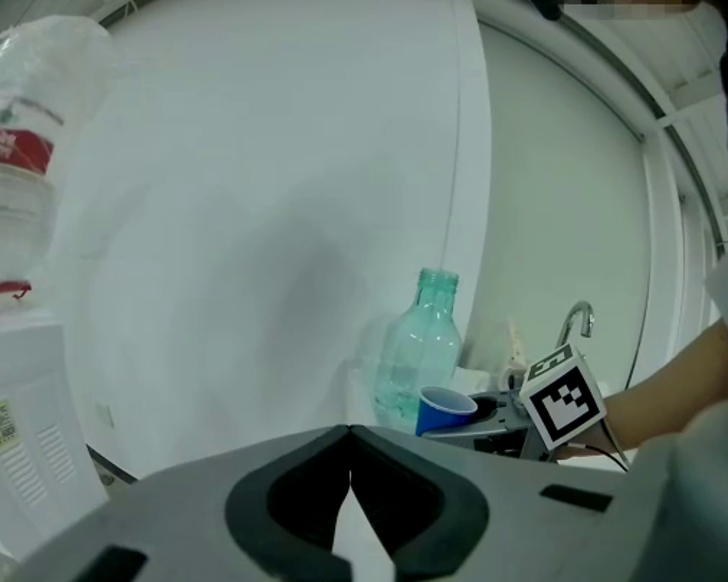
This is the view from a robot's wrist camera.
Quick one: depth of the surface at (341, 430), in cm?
8.9
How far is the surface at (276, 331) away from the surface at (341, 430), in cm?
39.9
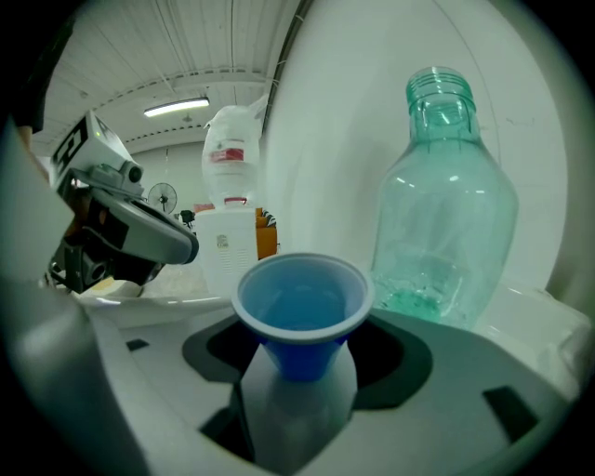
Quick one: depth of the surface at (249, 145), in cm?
58.2
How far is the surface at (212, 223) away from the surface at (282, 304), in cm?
60.3
